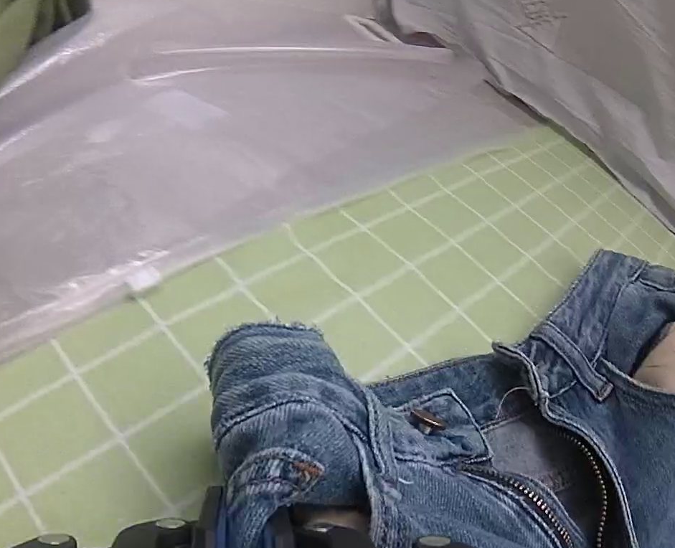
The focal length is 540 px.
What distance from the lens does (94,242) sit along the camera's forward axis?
0.259 m

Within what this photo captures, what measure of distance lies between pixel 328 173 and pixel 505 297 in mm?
136

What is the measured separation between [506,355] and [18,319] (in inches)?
8.84

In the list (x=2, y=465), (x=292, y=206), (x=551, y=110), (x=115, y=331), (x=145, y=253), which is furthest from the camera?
(x=551, y=110)

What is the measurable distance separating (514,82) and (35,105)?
1.610ft

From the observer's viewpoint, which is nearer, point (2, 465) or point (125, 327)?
point (2, 465)

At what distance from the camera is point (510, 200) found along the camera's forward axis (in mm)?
400

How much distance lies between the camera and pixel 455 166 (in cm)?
40.9

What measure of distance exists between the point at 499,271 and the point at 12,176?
30.5cm

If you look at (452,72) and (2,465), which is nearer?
(2,465)

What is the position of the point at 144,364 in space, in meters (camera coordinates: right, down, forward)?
(-0.082, 0.038, 0.218)

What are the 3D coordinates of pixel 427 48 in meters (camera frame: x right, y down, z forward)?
(0.103, -0.240, 0.535)

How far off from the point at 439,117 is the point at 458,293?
223 millimetres

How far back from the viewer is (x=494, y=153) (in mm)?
452

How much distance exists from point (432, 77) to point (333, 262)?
1.082 ft

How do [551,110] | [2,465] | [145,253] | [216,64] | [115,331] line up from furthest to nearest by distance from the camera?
[551,110] > [216,64] > [145,253] > [115,331] > [2,465]

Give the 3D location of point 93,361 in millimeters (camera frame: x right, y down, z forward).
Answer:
(-103, 35, 211)

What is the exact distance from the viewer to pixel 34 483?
0.167 m

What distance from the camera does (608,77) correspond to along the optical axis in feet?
1.637

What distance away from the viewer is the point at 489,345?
0.285 m

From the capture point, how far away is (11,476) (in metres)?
0.166

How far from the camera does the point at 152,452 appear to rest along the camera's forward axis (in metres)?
0.191

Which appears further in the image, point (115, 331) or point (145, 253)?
point (145, 253)
